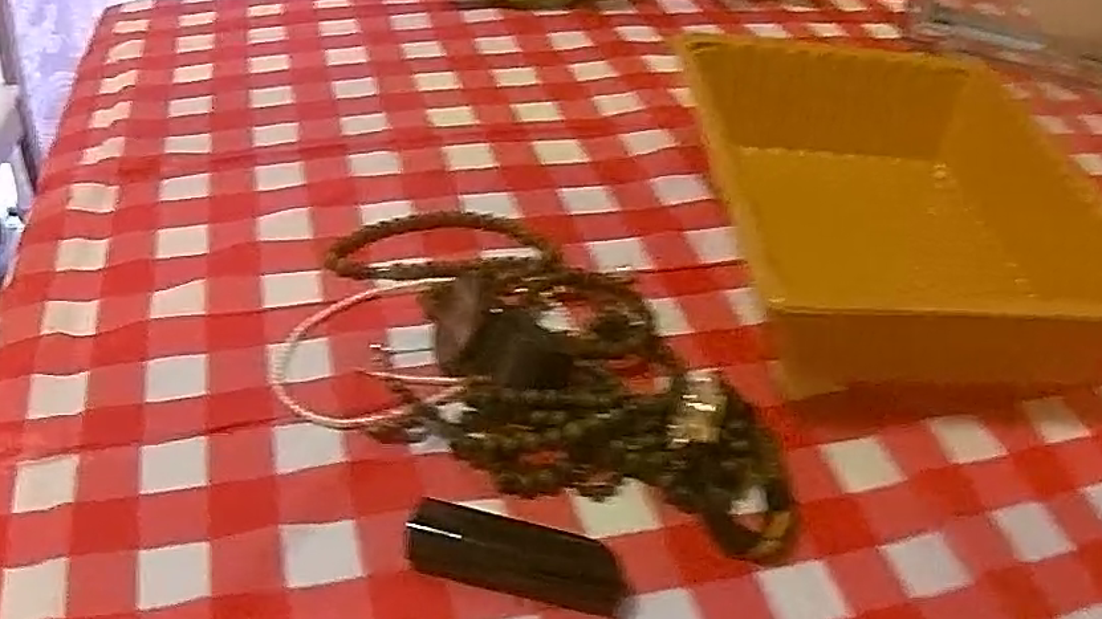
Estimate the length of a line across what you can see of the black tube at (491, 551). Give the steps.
Real span ≈ 7.8 cm
Edge pixels: (405, 530), (629, 585)
Span in pixels = √((629 − 405)² + (585 − 530)²) = 231 px
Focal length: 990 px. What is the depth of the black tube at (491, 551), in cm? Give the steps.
Depth = focal length × real span ÷ span in pixels = 990 × 7.8 ÷ 231 = 33.4 cm
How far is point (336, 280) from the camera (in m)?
0.466
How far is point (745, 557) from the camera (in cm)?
35.4
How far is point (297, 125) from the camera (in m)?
0.578
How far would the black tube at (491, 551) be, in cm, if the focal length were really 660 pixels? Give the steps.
Depth = focal length × real span ÷ span in pixels = 660 × 7.8 ÷ 231 = 22.3 cm
